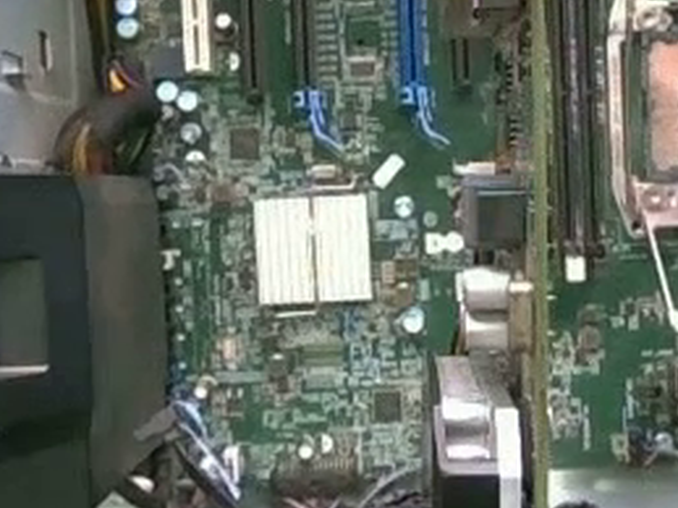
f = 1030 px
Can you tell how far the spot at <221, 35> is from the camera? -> about 15.8 inches
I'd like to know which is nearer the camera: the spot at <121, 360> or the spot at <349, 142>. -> the spot at <121, 360>
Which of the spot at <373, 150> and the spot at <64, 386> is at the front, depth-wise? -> the spot at <64, 386>
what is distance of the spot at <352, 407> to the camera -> about 16.2 inches
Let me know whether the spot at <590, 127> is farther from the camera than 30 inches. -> no
